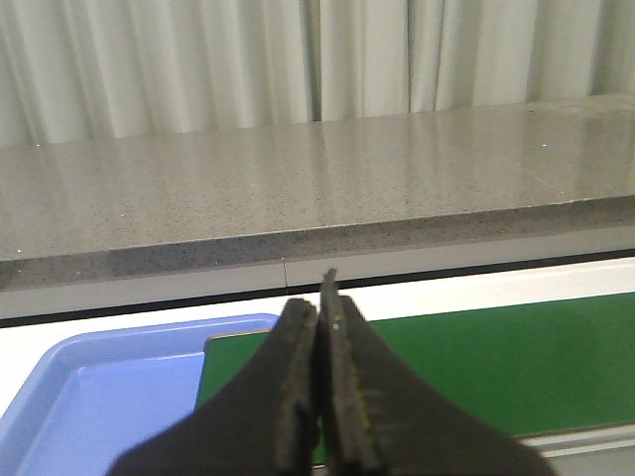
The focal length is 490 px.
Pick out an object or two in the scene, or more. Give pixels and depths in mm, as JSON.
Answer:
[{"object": "blue tray", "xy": [99, 397], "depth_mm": 500}, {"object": "green belt", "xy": [516, 357], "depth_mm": 409}]

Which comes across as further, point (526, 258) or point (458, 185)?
point (458, 185)

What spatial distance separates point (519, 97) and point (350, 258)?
872 mm

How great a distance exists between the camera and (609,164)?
0.742 metres

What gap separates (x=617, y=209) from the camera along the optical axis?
634 millimetres

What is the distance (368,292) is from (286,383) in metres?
0.577

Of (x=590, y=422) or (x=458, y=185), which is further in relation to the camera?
(x=458, y=185)

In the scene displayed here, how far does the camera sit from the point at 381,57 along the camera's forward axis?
3.966ft

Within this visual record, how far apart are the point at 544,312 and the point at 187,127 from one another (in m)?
0.998

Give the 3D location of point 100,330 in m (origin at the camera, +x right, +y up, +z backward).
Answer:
(-0.246, -0.130, -0.553)

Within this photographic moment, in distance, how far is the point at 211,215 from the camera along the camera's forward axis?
2.249ft

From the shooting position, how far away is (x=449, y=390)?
0.382 m

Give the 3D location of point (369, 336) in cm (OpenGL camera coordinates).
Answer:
(1.0, -2.3, -9.4)

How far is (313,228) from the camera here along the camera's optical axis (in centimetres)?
61.9

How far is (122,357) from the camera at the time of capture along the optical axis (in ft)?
1.788

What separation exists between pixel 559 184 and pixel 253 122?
772 mm

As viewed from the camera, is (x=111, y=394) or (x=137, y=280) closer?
(x=111, y=394)

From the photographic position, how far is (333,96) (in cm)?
124.7
